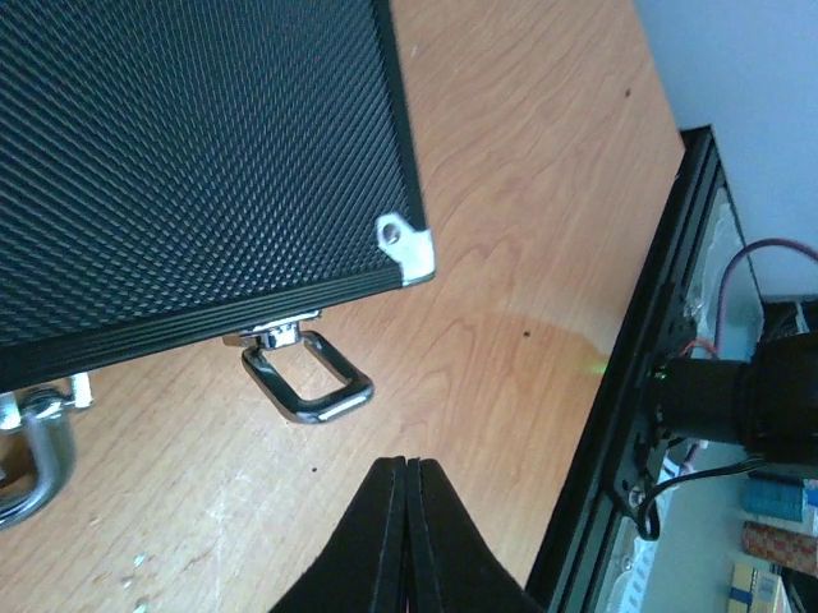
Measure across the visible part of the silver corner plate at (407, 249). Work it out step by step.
Actual size ≈ 2.2 cm
Edge pixels: (389, 213), (428, 278)
Size in pixels = sqrt((428 - 389)^2 + (278 - 213)^2) = 76 px
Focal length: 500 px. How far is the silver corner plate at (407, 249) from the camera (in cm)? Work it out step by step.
Distance from the camera = focal length * actual size / size in pixels = 500 * 2.2 / 76 = 14.5 cm
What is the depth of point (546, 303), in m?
0.31
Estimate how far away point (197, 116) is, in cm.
10.7
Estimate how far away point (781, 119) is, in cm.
49.5
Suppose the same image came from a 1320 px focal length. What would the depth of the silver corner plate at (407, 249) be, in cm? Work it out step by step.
Distance from the camera = focal length * actual size / size in pixels = 1320 * 2.2 / 76 = 38.2 cm
